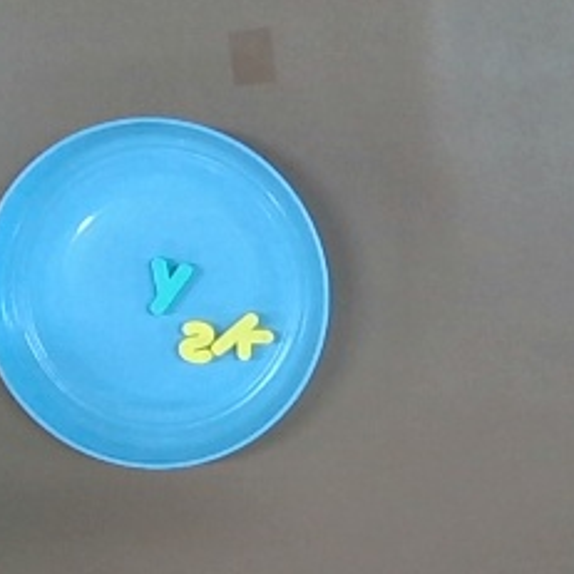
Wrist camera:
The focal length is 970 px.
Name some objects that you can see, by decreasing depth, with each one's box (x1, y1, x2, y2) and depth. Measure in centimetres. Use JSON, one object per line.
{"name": "yellow letter", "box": [179, 321, 216, 365], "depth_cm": 55.9}
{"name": "yellow letter", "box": [211, 311, 276, 360], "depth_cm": 55.8}
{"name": "blue letter", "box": [149, 258, 196, 316], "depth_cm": 55.4}

